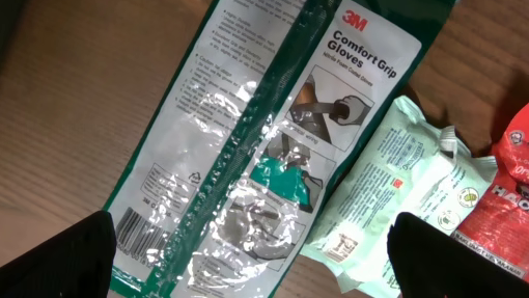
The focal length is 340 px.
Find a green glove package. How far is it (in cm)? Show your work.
Pixel: (326, 17)
Opposite edges: (176, 72), (340, 175)
Size in pixels = √((340 − 176)² + (175 − 72)²) = 194 px
Real size ≈ 12.8 cm
Distance = focal length × real size / size in pixels = 340 × 12.8 / 194 = 22.4 cm
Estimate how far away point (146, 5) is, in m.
0.23
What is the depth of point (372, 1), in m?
0.21
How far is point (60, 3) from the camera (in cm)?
23.3
